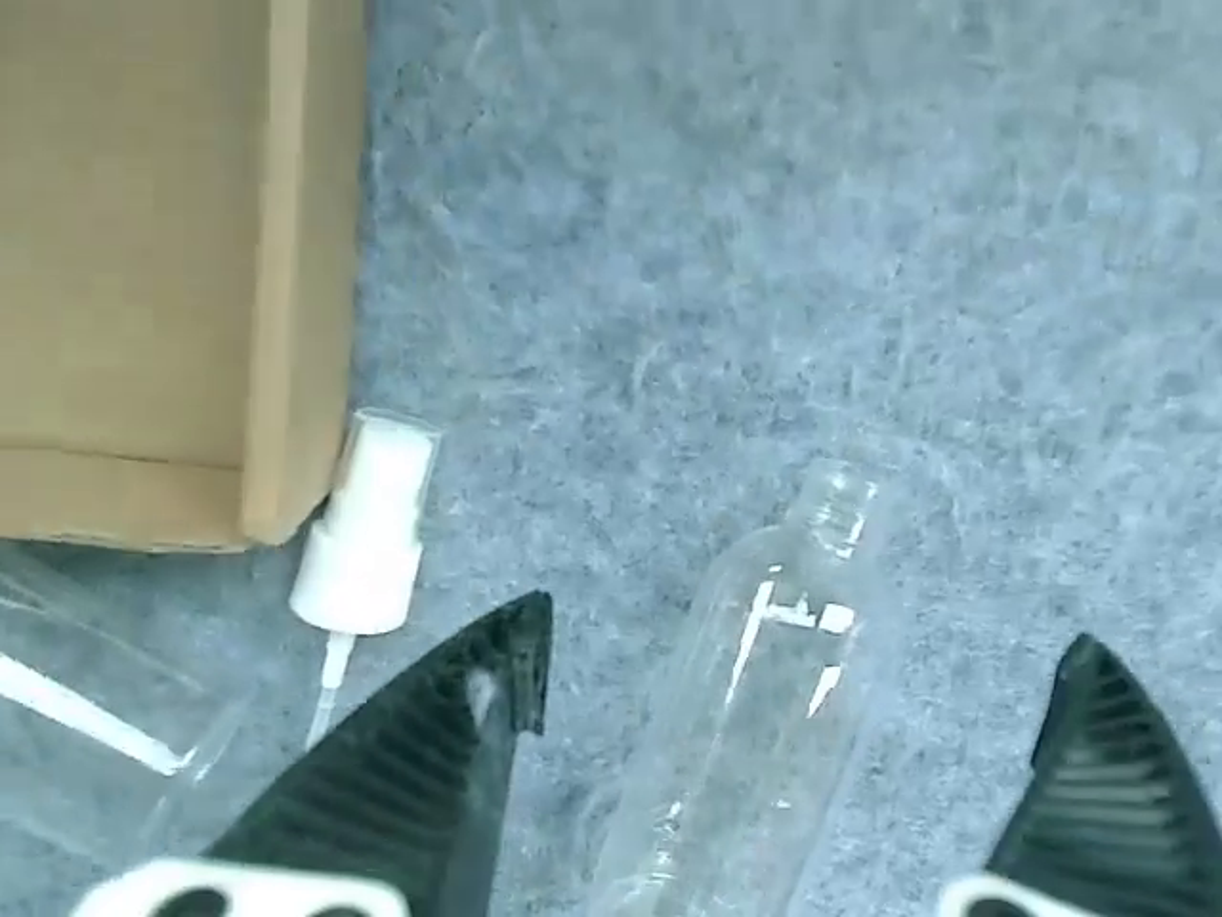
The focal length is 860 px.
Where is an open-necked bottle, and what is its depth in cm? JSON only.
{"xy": [764, 705], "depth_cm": 19.2}
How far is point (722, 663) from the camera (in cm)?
18.9
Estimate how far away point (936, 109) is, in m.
0.167
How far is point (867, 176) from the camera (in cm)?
16.9
